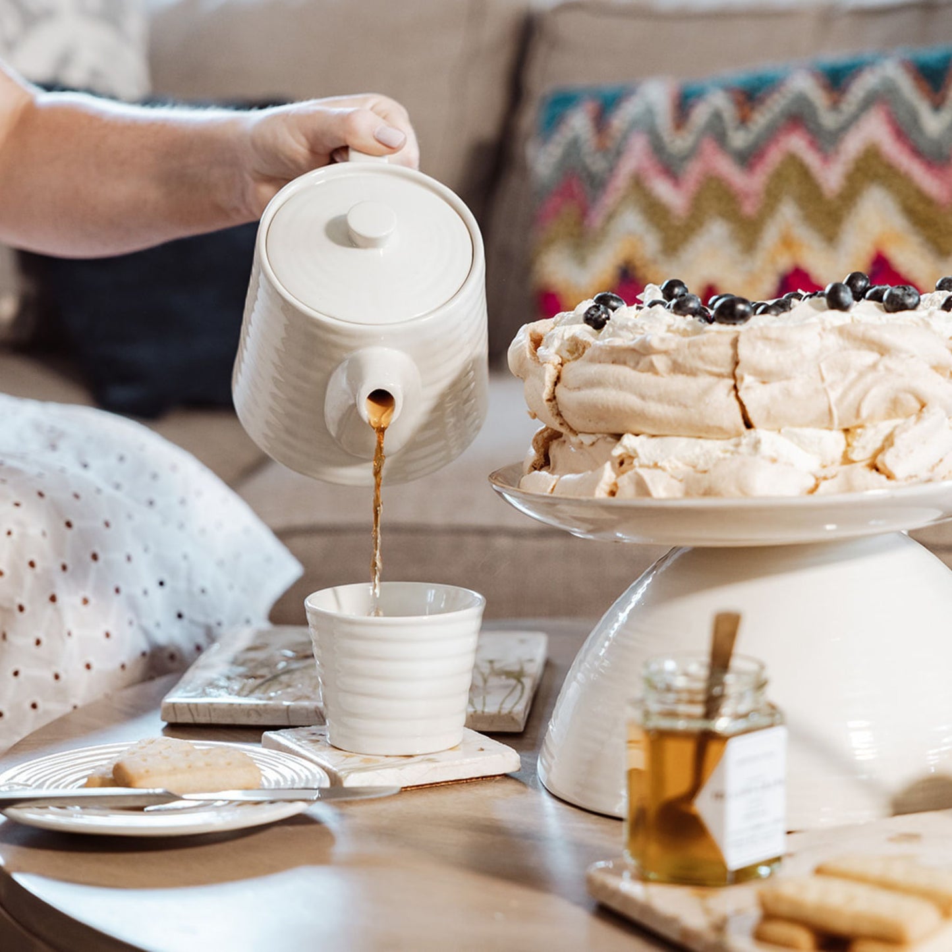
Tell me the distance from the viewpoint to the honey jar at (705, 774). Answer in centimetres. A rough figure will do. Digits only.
78
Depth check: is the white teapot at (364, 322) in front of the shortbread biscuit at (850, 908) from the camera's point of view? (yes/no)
no
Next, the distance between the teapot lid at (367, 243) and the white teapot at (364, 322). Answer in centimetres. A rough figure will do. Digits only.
4
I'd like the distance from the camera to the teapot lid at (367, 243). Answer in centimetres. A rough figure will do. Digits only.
98
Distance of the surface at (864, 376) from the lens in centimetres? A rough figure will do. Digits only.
87
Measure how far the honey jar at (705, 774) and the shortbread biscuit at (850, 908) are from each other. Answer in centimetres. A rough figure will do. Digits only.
8
